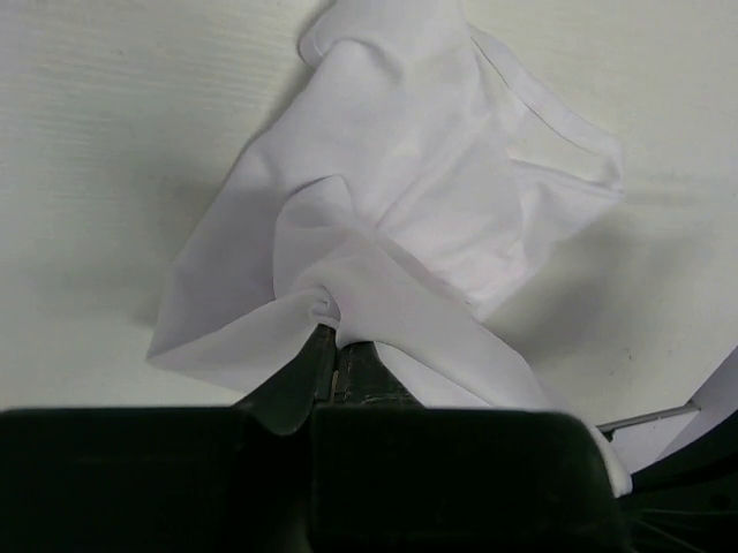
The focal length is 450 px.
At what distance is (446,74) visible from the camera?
0.224 metres

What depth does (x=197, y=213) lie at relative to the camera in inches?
8.98

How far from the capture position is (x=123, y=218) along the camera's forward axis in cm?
21.7

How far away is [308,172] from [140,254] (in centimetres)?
9.6

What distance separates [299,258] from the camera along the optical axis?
219 millimetres

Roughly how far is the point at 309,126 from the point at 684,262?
38.3cm

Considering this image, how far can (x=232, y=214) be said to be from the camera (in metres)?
0.231

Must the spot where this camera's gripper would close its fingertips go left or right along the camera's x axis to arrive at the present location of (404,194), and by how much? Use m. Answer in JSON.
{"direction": "right", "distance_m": 0.030}

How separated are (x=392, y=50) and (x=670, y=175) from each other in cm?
25.2

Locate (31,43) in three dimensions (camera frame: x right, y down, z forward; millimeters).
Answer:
(-122, -89, 167)

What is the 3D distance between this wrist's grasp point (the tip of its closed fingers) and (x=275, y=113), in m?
0.119

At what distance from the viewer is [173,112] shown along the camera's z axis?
19.7 cm

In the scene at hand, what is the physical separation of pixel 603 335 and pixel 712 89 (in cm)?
23.3

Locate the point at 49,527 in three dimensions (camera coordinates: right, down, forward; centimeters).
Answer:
(-2.1, 1.6, 3.0)

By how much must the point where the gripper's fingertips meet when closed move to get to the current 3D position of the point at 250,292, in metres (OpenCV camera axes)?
(-0.057, -0.010, 0.107)

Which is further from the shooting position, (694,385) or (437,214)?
(694,385)

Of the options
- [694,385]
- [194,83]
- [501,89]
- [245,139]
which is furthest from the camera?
[694,385]

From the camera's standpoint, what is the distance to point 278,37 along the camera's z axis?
19.3 cm

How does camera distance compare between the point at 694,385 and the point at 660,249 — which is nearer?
the point at 660,249

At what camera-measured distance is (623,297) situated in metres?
0.413

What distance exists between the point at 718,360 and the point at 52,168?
29.13 inches

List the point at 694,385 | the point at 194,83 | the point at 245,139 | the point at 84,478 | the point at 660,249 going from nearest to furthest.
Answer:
the point at 84,478 → the point at 194,83 → the point at 245,139 → the point at 660,249 → the point at 694,385

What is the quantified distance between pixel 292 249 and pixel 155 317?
9.6 cm

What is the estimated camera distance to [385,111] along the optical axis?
0.225m

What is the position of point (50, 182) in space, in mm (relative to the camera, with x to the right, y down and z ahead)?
(-136, -43, 196)

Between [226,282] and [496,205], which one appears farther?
[496,205]

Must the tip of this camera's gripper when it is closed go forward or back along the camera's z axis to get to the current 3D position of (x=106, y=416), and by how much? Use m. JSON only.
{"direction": "back", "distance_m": 0.115}
